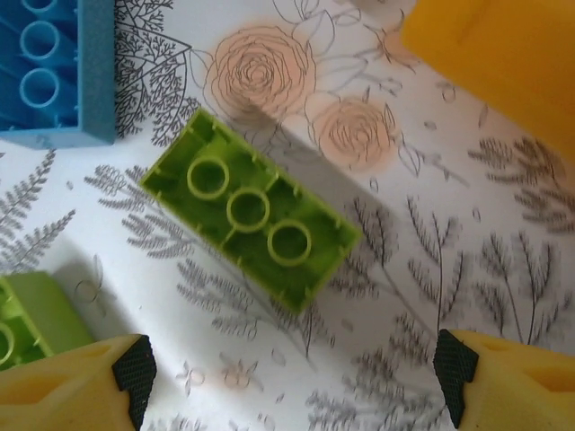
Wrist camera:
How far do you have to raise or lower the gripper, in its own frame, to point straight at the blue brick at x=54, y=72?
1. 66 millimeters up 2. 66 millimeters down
1

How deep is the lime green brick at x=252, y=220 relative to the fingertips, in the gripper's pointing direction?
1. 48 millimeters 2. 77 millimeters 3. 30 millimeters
3

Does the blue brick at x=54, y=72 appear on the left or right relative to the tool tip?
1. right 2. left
2

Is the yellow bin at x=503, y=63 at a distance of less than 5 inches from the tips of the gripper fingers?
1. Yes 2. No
1

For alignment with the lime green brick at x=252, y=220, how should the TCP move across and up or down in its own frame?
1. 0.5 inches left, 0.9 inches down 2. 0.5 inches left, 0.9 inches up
2

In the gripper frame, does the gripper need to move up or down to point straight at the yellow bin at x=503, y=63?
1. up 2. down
1

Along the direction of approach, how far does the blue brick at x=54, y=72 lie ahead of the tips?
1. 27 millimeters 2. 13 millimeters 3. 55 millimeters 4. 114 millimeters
3

